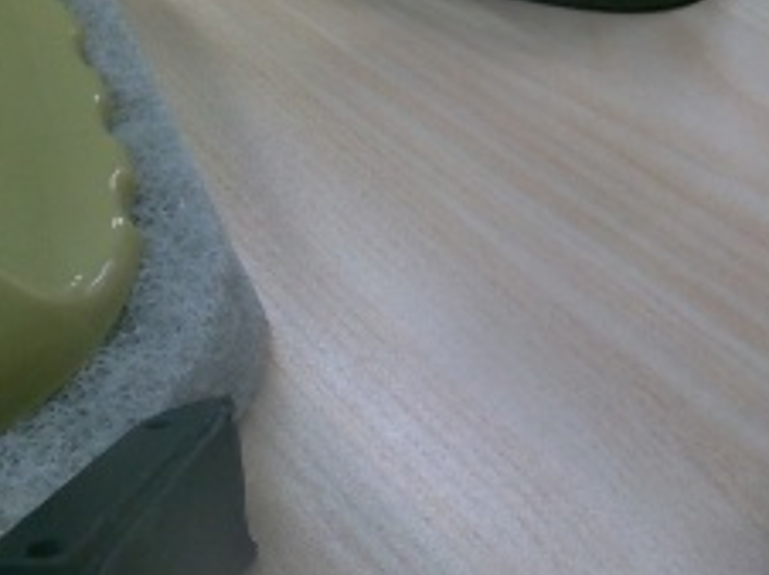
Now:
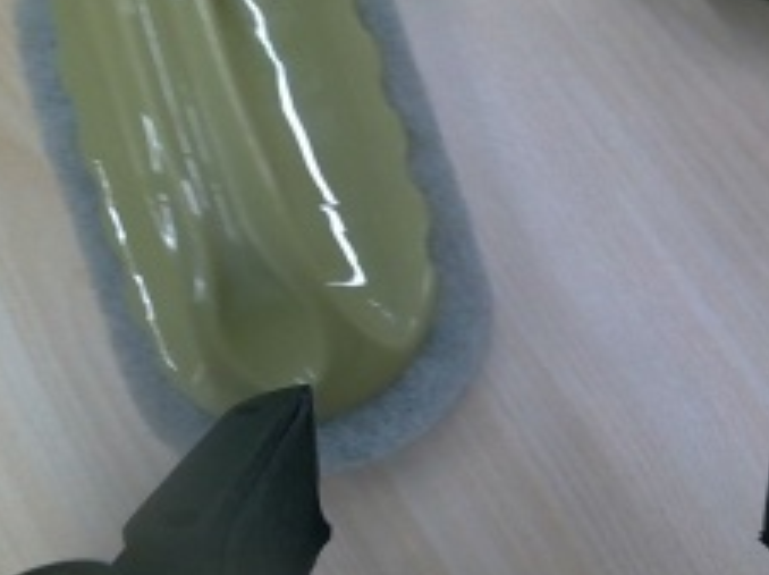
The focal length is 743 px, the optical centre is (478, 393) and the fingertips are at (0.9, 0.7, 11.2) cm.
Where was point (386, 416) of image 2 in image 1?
[39, 442]
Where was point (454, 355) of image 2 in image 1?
[162, 339]
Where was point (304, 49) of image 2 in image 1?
out of view
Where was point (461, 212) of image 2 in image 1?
[181, 168]
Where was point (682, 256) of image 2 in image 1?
[527, 242]
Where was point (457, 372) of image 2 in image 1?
[167, 363]
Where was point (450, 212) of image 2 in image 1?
[165, 165]
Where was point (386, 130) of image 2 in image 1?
[76, 83]
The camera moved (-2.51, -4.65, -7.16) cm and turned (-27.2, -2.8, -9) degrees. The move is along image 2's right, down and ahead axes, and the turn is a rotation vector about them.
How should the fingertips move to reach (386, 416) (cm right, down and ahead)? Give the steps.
Same point in image 1: (39, 442)
Lens distortion: small
Without the rotation = (39, 442) rotated by (27.2, 2.8, 9) degrees = (69, 0)
Disparity in y = 0 - 416 = -416 px
Pixels from centre = 0 - 393 = -393 px
Depth = (focal length * move down - pixels from centre * move ahead) / disparity = (743 * (-4.65) - (-393) * (-7.16)) / (-416) = (-3454.95 - 2813.88) / (-416) = -6268.83 / (-416) = 15.1 cm
Right of the camera = (x - centre x) * depth / focal length = (386 - 478) * 15.1 / 743 = -1.9 cm
Down from the camera = (y - centre y) * depth / focal length = (416 - 393) * 15.1 / 743 = 0.5 cm
Offset = (right, down, depth) - fingertips = (-1.9, 0.5, 15.1) - (0.9, 0.7, 11.2) = (-2.8, -0.2, 3.9) cm
Would closing now pinch that exact spot? no
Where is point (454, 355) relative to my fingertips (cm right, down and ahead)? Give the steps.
Same point in image 1: (162, 339)
Lens distortion: small
Without the rotation = (162, 339) rotated by (27.2, 2.8, 9) degrees = (196, -112)
Disparity in y = -112 - 355 = -467 px
Pixels from centre = -112 - 393 = -505 px
Depth = (focal length * move down - pixels from centre * move ahead) / disparity = (743 * (-4.65) - (-505) * (-7.16)) / (-467) = (-3454.95 - 3615.8) / (-467) = -7070.75 / (-467) = 15.1 cm
Right of the camera = (x - centre x) * depth / focal length = (454 - 478) * 15.1 / 743 = -0.5 cm
Down from the camera = (y - centre y) * depth / focal length = (355 - 393) * 15.1 / 743 = -0.8 cm
Offset = (right, down, depth) - fingertips = (-0.5, -0.8, 15.1) - (0.9, 0.7, 11.2) = (-1.4, -1.5, 3.9) cm
Would closing now pinch that exact spot? no
